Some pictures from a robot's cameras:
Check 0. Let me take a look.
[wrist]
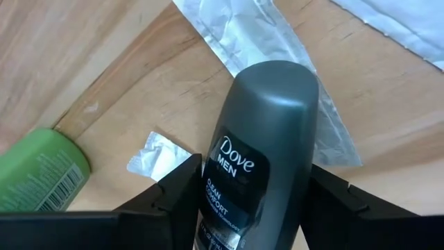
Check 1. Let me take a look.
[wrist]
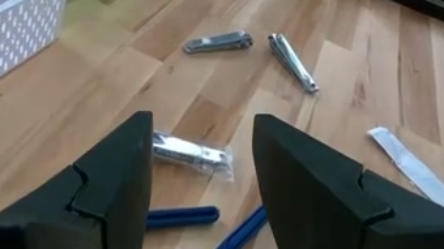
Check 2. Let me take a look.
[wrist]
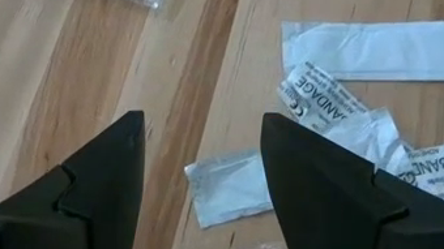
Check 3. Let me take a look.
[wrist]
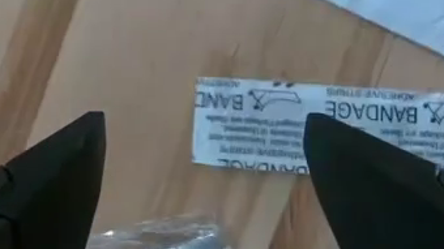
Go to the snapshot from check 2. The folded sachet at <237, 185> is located 0.08 meters from the end effector's fingertips.
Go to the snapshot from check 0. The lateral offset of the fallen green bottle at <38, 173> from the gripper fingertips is 0.09 meters to the left.
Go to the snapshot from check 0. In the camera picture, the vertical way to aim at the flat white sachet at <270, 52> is up.
